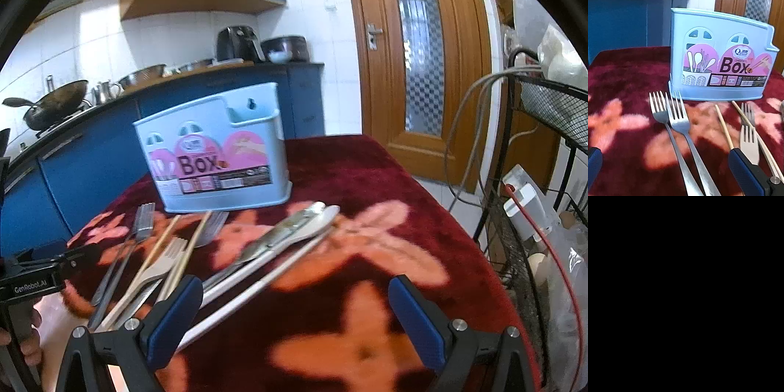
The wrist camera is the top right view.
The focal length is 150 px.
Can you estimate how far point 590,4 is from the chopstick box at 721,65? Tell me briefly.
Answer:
I'd say 58.9 cm.
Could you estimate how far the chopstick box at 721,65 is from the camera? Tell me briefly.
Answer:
21.7 cm from the camera.
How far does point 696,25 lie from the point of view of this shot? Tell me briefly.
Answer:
About 18.7 cm from the camera.
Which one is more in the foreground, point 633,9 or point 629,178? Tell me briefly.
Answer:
Point 629,178 is closer to the camera.
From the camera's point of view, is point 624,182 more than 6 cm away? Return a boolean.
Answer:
True
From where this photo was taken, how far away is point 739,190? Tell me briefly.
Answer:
It's 12.6 cm away.
